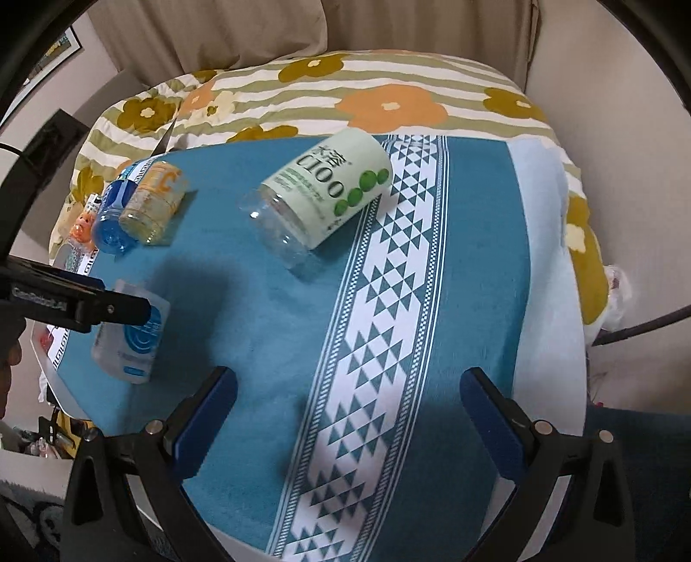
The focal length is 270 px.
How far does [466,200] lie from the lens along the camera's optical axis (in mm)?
205

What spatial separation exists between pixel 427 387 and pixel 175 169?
0.319 metres

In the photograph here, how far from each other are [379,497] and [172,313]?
22.5 cm

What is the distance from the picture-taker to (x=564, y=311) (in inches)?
4.22

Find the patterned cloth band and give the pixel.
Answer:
(372, 346)

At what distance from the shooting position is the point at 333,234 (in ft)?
0.689

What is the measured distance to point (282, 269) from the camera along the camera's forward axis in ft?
0.670

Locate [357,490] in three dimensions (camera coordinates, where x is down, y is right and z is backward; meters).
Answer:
(0.126, 0.007, -0.137)

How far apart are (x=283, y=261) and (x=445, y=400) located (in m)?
0.155

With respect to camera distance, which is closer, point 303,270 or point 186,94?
point 303,270

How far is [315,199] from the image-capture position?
0.160 meters

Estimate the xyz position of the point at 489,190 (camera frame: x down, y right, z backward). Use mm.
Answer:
(-96, 133, -206)

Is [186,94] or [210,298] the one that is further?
[186,94]

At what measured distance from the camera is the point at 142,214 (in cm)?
20.1

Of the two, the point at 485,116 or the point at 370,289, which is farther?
the point at 485,116

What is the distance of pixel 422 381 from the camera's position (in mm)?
159

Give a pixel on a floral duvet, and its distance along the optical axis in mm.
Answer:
(389, 99), 571 mm

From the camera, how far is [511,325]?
0.522 ft

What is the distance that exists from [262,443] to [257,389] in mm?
39
